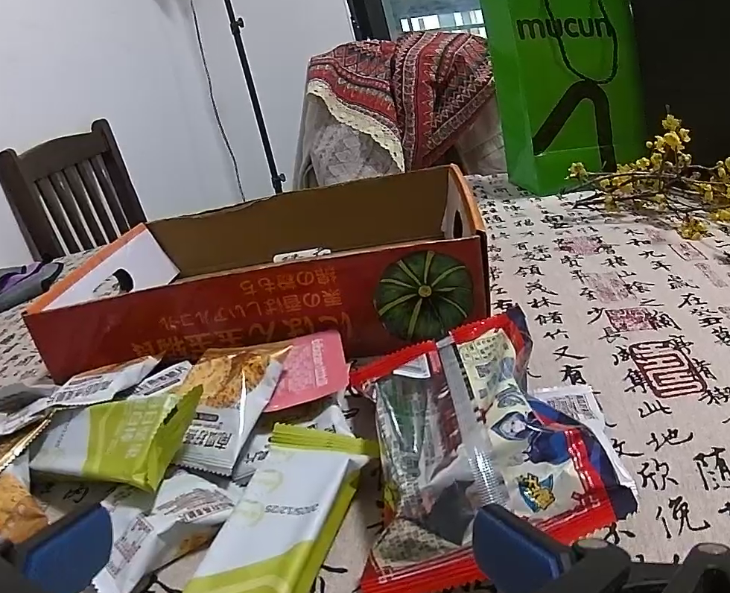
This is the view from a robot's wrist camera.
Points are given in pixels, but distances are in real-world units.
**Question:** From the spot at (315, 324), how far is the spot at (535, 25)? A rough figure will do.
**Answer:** 455 millimetres.

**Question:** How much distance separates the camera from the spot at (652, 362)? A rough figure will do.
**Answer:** 289 millimetres.

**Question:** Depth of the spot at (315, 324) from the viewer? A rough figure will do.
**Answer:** 341 millimetres.

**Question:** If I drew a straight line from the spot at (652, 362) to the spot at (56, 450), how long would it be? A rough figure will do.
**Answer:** 341 millimetres.

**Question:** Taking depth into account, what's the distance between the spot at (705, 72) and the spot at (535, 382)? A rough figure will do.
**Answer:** 480 millimetres.

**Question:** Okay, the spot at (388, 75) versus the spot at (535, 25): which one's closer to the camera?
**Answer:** The spot at (535, 25).

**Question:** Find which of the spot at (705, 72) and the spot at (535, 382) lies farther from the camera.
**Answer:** The spot at (705, 72).

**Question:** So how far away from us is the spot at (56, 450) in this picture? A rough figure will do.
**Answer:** 262 millimetres.

